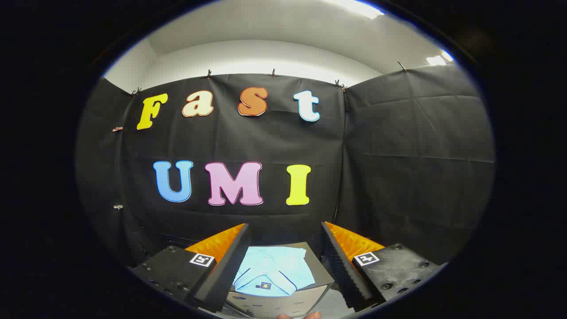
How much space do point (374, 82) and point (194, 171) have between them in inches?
52.99

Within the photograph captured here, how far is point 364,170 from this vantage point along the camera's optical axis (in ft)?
2.679

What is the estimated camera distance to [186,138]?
75.8 cm

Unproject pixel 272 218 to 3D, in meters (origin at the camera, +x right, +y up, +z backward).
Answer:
(-0.095, -0.399, -0.887)

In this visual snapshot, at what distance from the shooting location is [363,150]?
0.828 metres

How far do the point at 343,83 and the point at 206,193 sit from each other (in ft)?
4.862

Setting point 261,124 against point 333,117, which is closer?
point 261,124

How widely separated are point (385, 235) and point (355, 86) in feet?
3.812

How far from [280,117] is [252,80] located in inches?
15.80

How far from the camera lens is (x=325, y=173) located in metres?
0.969

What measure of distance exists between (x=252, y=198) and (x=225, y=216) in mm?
232

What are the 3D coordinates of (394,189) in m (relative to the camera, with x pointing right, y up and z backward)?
(0.565, -0.146, -0.608)

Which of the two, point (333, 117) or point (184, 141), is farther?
point (333, 117)

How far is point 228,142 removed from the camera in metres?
0.829

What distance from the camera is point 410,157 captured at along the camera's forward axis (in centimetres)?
52.6

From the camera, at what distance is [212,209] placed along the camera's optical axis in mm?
797

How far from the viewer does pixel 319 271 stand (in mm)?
351

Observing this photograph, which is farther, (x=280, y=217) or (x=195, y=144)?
(x=280, y=217)

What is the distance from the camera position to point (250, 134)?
2.829ft

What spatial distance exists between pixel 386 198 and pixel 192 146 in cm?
120.4

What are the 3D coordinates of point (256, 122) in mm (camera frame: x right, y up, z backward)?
(-196, 311, -869)
